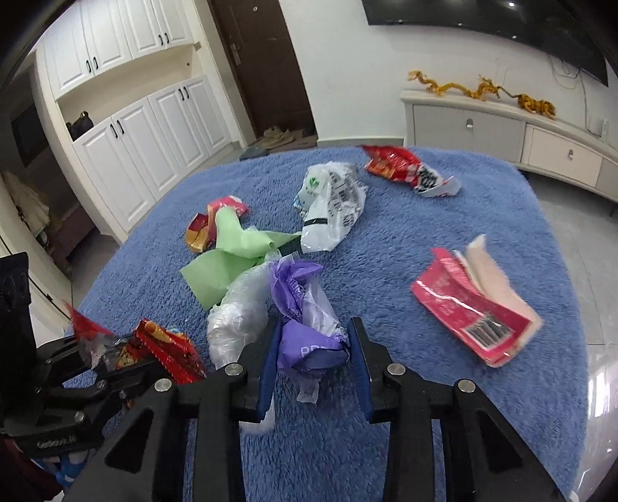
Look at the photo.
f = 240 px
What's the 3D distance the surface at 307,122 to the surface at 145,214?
About 1589 mm, straight-line.

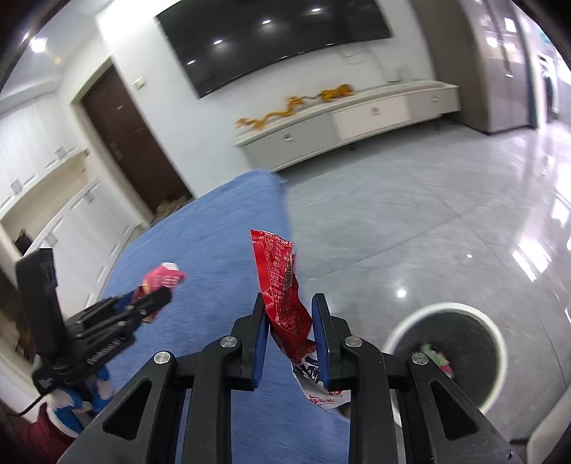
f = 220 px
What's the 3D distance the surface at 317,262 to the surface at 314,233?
About 184 mm, straight-line.

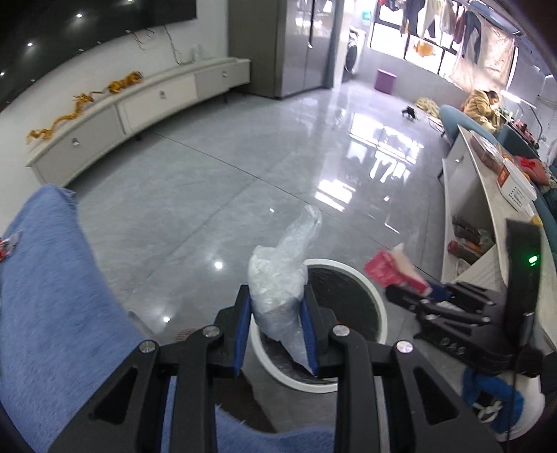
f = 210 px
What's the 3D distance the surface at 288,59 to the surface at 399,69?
About 2424 mm, straight-line.

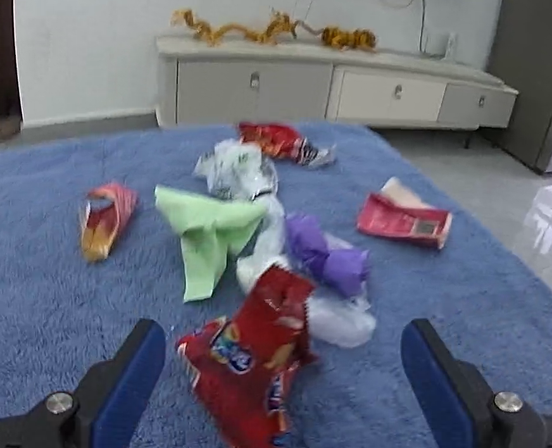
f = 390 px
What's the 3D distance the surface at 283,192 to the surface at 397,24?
About 1692 mm, straight-line.

